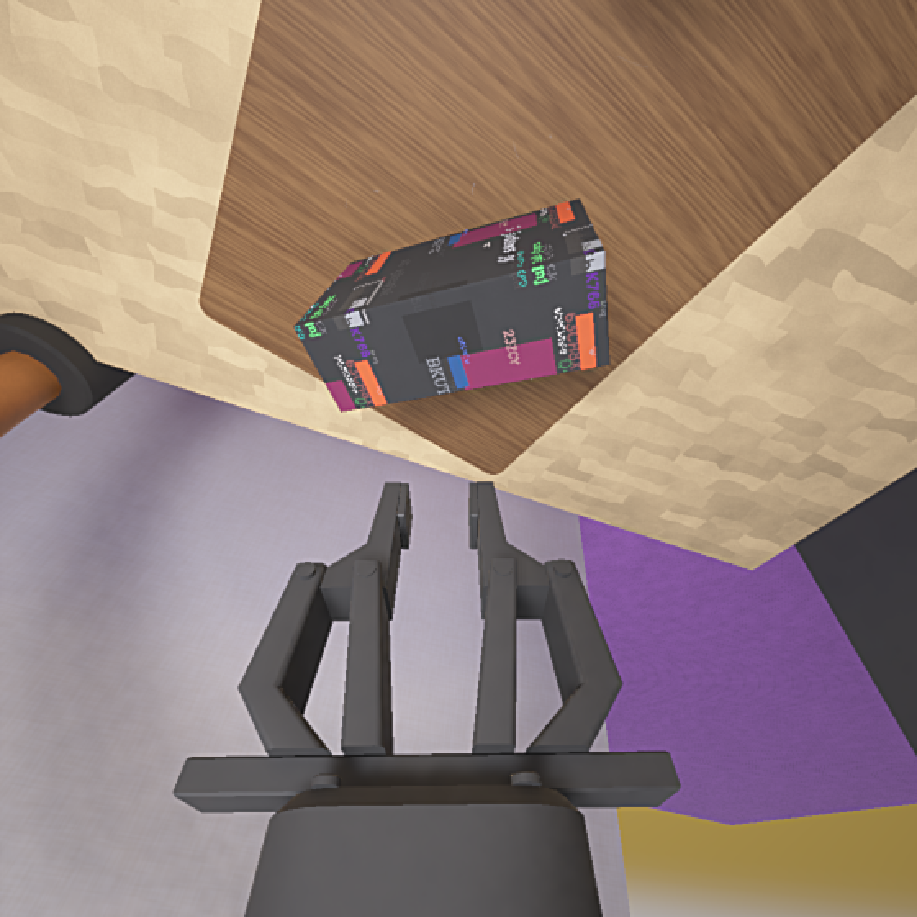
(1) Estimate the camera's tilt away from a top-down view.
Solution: ~43 deg
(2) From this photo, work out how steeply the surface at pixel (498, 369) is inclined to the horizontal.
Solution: ~0 deg
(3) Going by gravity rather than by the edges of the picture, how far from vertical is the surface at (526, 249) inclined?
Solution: ~0 deg
